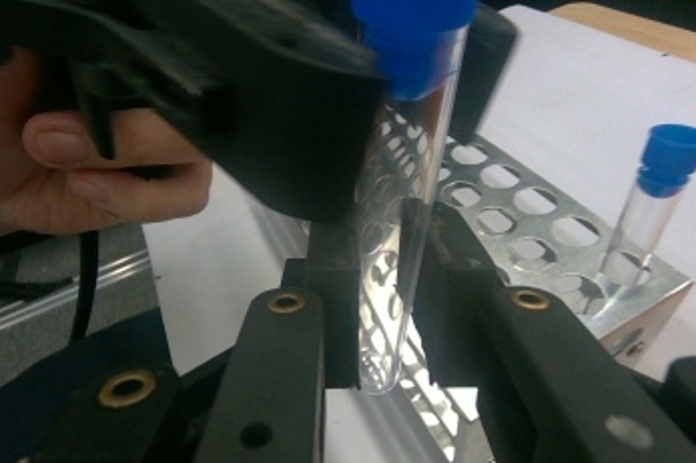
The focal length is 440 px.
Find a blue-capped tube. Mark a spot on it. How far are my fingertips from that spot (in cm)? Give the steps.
Where the fingertips would meet: at (384, 273), depth: about 11.2 cm
Blue-capped tube: at (676, 145), depth: about 13.0 cm
Ahead = object depth - fingertip depth = 13.0 - 11.2 = 1.8 cm
Right of the fingertips: about 9.0 cm
Down from the fingertips: about -3.7 cm
Distance = sqrt(ahead^2 + right^2 + down^2) = sqrt(1.8^2 + 9.0^2 + (-3.7)^2) = 9.9 cm
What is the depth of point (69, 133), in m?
0.122
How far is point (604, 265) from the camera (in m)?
0.166
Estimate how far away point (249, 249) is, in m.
0.305
